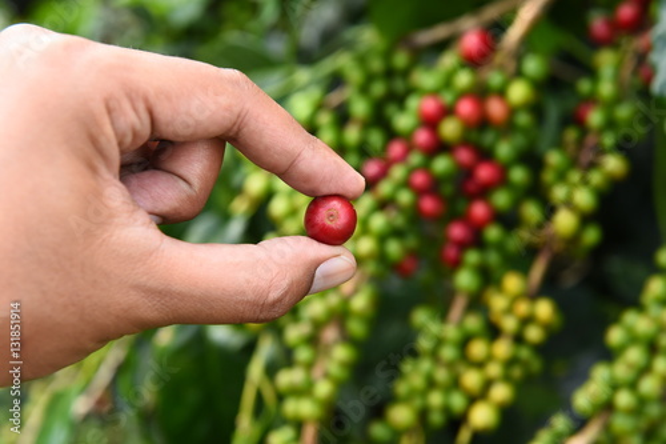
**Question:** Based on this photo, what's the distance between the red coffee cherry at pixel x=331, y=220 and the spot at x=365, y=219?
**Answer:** 104 mm

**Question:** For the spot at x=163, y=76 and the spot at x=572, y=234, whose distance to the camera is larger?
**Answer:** the spot at x=572, y=234

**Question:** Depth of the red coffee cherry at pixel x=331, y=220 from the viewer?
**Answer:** 317 mm

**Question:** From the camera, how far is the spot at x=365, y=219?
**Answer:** 420 mm

